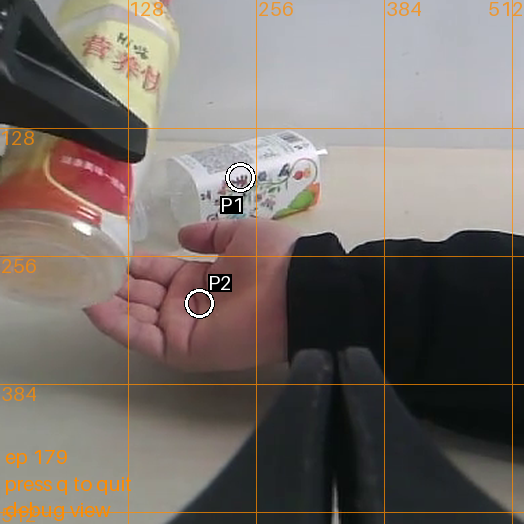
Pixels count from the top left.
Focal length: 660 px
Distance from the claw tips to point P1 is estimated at 384 mm.
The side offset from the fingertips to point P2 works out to 65 mm to the left.
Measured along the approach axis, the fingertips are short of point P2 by 207 mm.
